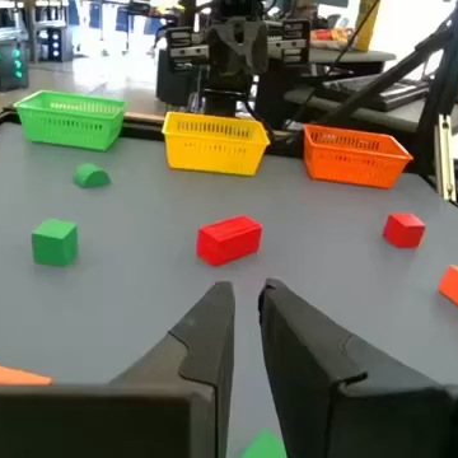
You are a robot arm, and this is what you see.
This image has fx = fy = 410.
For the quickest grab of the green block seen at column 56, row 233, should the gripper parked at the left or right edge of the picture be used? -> Left.
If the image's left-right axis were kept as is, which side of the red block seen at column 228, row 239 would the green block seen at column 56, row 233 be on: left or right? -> Left.
